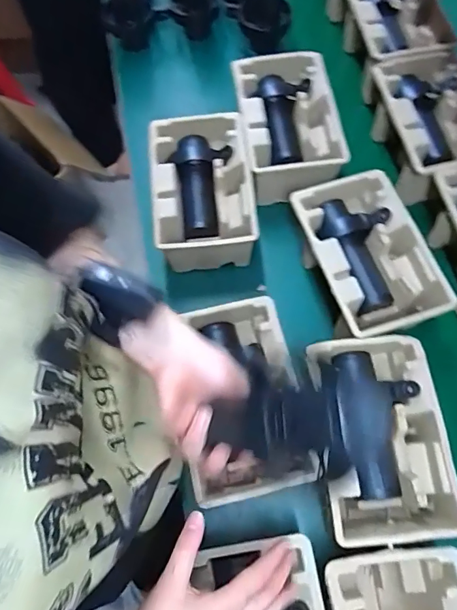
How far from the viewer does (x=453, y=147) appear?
68.6 centimetres

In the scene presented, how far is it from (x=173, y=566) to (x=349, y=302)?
35.4 cm

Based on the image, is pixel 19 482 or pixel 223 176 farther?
pixel 223 176

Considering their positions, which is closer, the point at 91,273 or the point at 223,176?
the point at 91,273

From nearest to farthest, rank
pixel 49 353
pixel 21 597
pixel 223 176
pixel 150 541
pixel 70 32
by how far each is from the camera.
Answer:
pixel 21 597, pixel 49 353, pixel 150 541, pixel 223 176, pixel 70 32

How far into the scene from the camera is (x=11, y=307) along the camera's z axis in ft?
0.790

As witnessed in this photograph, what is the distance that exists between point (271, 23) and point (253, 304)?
574 millimetres

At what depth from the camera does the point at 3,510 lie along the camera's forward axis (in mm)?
213

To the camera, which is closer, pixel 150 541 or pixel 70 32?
pixel 150 541

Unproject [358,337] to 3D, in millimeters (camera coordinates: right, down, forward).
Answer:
(164, 42, 548)

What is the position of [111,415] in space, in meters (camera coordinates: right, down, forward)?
(-0.098, 0.092, 0.362)

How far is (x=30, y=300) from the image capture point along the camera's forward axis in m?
0.255

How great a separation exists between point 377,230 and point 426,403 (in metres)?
0.235

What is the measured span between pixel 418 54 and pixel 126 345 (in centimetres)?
67.1

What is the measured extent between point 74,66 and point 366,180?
0.896 metres

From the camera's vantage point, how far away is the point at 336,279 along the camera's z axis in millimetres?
562

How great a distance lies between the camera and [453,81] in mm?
691

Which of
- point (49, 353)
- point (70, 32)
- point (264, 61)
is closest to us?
point (49, 353)

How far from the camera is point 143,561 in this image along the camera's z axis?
444 millimetres

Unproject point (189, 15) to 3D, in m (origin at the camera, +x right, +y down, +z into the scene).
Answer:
(-0.077, -0.575, 0.861)

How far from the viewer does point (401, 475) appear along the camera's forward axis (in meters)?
0.506

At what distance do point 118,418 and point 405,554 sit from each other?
334 millimetres

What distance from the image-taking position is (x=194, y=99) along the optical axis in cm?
88.4
